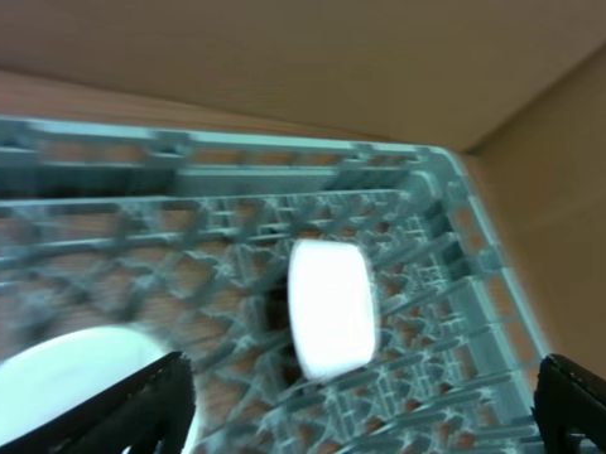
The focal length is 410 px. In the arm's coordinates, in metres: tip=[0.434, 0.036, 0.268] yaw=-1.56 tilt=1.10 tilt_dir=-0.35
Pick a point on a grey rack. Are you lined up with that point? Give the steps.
Grey rack: pixel (135, 222)
Spot straight below the gripper: (143, 441)
Gap right in the image ≈ -0.048 m
Gap up in the image ≈ 0.160 m
Image right, in the arm's axes = (cos(yaw), sin(yaw)) = (cos(-1.56), sin(-1.56)) = (0.011, -1.000)
Image up, in the arm's axes = (-sin(yaw), cos(yaw)) = (1.000, 0.011)
Move = gap right × image right + gap up × image up = -0.048 × (0.011, -1.000) + 0.160 × (1.000, 0.011) = (0.159, 0.050) m
New position = tip + move = (0.434, 0.036) + (0.159, 0.050) = (0.593, 0.086) m
Length of the move = √(0.159² + 0.050²) = 0.167 m
Lined up (within 0.02 m)? 0.167 ≥ 0.02, so no
